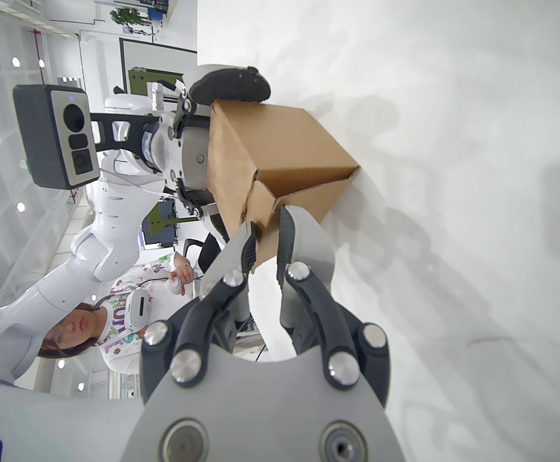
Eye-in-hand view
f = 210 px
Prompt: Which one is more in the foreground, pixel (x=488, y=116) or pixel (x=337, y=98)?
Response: Pixel (x=488, y=116).

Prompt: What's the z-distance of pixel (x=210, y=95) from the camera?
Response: 13.4 centimeters.

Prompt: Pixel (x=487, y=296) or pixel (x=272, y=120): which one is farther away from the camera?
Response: Pixel (x=272, y=120).

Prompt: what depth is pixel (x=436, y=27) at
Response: 8.9 centimeters.

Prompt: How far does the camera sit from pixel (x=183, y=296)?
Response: 82.9 centimeters.

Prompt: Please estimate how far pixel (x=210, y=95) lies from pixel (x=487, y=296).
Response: 18.8 centimeters.

